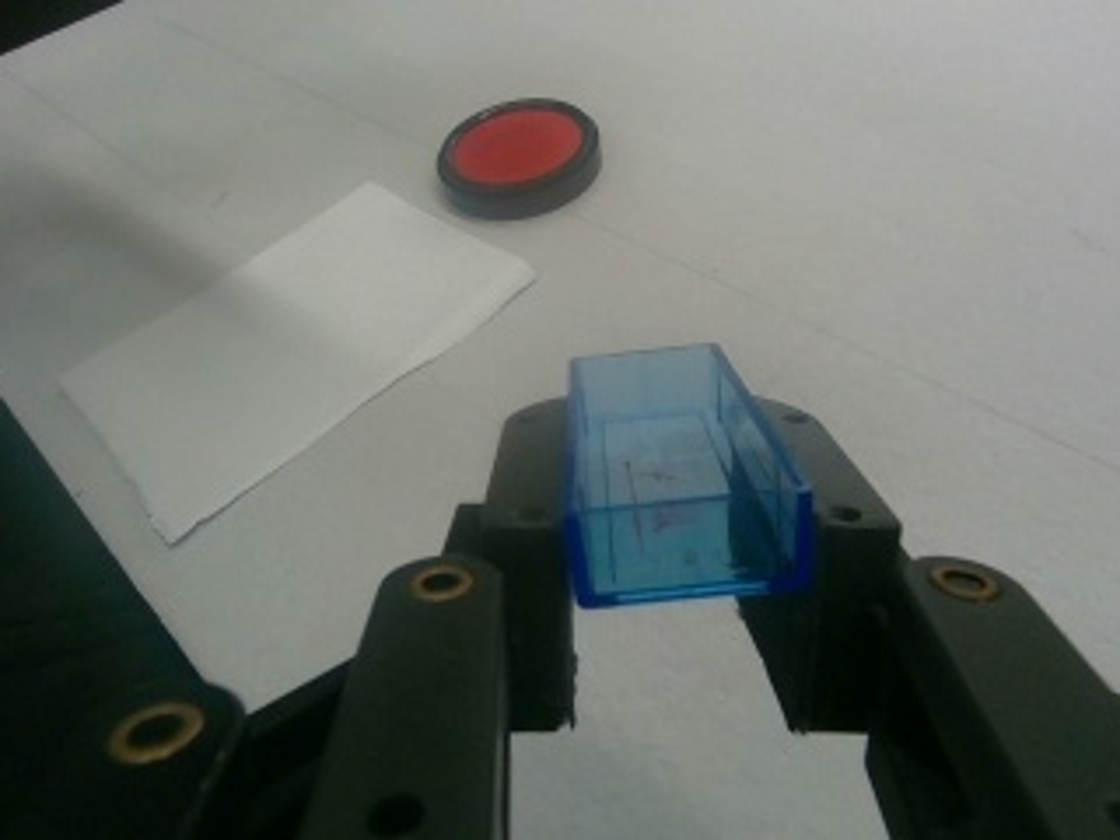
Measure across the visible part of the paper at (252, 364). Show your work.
Real span ≈ 14.5 cm
Edges: (120, 458), (446, 228)
Span in the image = √((446 - 120)² + (458 - 228)²) = 399 px
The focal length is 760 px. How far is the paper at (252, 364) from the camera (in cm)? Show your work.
Depth = focal length × real span / span in the image = 760 × 14.5 / 399 = 27.6 cm
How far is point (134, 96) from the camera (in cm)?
42.5
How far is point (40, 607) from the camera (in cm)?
22.7
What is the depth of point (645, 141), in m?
0.326
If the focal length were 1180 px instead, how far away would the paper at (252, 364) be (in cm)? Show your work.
Depth = focal length × real span / span in the image = 1180 × 14.5 / 399 = 42.9 cm
